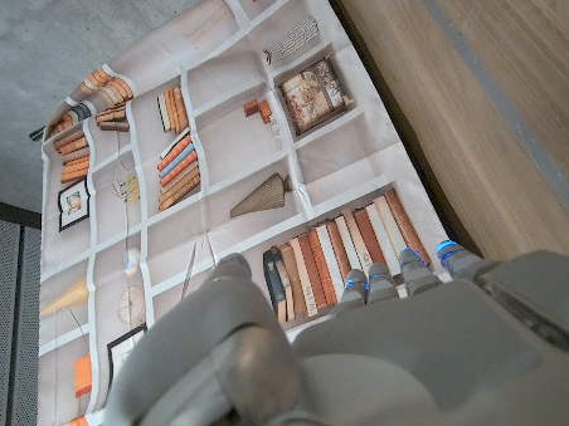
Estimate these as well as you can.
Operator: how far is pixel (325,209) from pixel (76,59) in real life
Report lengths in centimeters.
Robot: 93.9
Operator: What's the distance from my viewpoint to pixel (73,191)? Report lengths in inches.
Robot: 29.4
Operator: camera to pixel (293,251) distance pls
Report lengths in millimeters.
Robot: 483
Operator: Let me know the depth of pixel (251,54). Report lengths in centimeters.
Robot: 71.8
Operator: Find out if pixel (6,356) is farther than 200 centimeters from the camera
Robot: No.
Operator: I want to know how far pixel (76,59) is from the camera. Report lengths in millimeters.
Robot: 934
